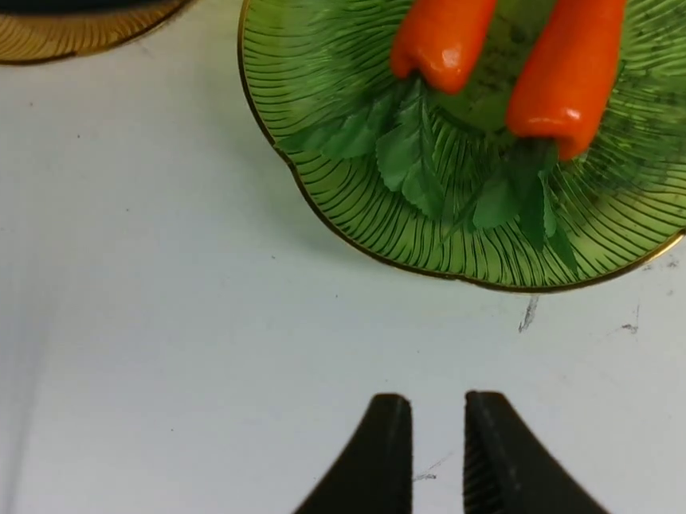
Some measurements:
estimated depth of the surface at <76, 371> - 39.8 cm.
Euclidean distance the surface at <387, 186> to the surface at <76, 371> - 19.9 cm.
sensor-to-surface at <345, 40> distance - 36.3 cm.
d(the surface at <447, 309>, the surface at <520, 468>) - 26.1 cm.
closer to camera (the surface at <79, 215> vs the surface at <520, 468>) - The surface at <520, 468>.
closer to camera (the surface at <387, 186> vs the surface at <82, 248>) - The surface at <387, 186>.
